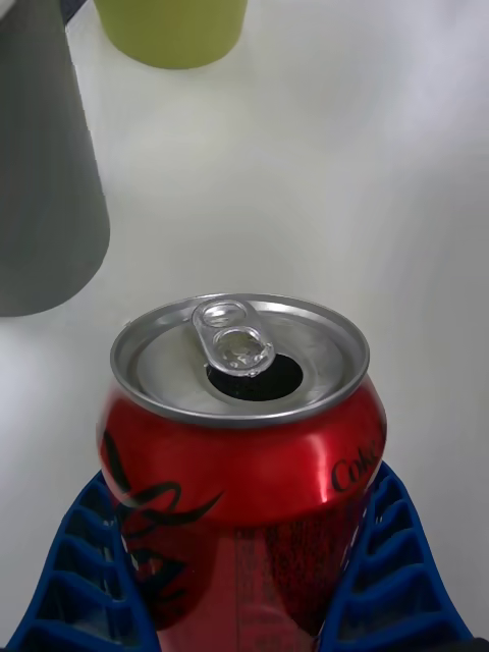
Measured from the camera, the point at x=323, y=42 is 46.4 cm away.
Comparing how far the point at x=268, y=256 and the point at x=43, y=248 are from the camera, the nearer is the point at x=43, y=248.
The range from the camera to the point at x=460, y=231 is 40.7 cm.
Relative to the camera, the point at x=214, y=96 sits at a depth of 42.5 cm.
